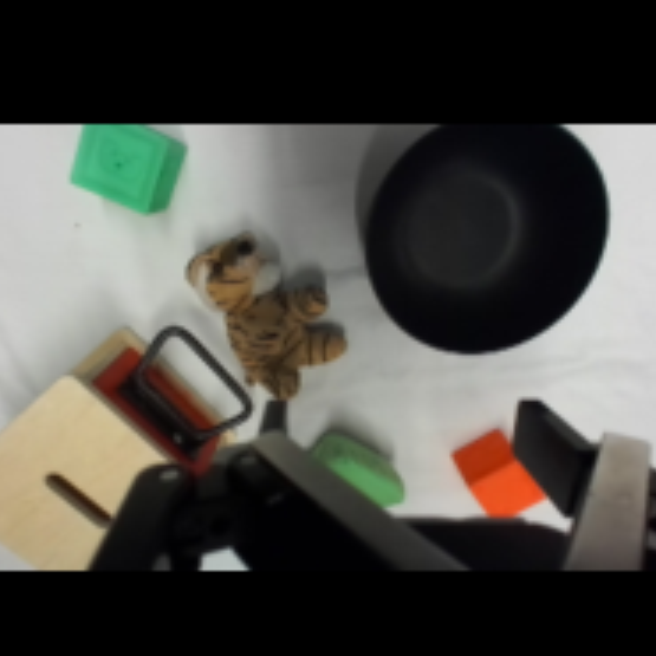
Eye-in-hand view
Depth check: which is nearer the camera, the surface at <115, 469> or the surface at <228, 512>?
The closer one is the surface at <228, 512>.
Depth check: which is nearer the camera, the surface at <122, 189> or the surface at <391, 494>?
The closer one is the surface at <122, 189>.
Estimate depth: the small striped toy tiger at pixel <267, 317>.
The small striped toy tiger at pixel <267, 317> sits about 34.1 centimeters away.
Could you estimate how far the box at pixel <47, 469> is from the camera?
It's about 31.1 centimeters away.
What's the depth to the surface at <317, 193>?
Roughly 37.2 centimeters from the viewpoint.
